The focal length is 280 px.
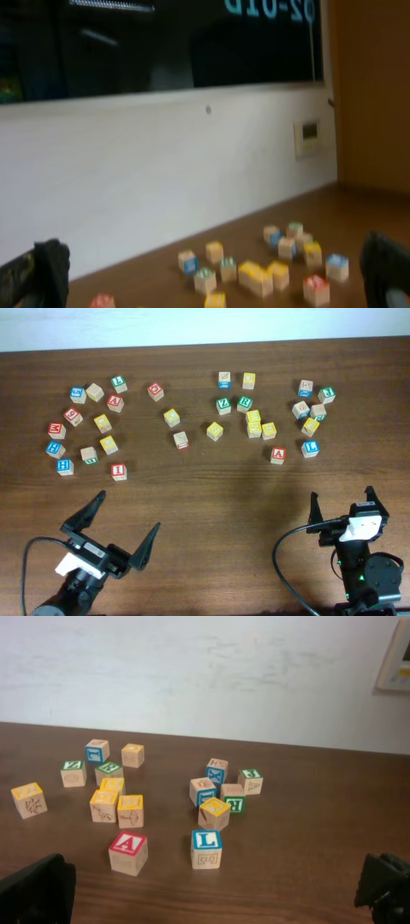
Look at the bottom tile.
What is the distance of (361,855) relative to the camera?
345 millimetres

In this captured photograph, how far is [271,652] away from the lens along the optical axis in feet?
1.791

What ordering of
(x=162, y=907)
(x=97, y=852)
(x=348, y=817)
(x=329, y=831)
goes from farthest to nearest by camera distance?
(x=348, y=817) > (x=329, y=831) > (x=97, y=852) > (x=162, y=907)

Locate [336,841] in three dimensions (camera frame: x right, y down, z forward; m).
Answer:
(0.174, 0.094, 0.364)

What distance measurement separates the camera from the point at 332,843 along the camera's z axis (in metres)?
0.362

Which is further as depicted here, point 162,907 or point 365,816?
point 365,816

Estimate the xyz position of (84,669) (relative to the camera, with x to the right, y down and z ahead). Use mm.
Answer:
(-248, -208, 568)

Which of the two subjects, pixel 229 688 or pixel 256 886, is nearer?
pixel 256 886

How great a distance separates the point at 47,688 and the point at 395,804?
0.706 meters

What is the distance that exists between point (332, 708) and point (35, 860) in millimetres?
599

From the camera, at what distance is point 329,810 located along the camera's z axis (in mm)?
426

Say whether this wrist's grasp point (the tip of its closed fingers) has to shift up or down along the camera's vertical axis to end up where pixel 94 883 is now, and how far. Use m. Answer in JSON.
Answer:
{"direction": "down", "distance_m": 0.081}

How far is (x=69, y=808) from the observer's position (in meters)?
0.381

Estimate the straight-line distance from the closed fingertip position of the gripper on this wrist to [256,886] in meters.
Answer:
0.223

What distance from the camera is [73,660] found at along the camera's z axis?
0.560m

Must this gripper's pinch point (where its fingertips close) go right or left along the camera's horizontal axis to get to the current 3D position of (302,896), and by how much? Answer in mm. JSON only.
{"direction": "right", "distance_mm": 102}

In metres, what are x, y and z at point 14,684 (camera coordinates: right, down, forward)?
(-0.408, -0.182, 0.587)

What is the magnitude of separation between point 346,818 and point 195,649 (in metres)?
0.407

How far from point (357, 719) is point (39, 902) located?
68.0cm

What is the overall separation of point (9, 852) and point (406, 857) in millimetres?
477

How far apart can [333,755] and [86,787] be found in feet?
1.654

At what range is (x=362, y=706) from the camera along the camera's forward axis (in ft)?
1.969

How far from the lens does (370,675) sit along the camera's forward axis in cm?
56.9

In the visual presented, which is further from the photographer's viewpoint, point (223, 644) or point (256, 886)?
point (223, 644)

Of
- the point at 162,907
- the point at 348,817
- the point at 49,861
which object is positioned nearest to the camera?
the point at 49,861

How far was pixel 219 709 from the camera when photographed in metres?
0.604

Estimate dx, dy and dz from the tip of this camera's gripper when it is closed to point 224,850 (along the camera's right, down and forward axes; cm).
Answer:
(2.4, 6.2, 23.9)
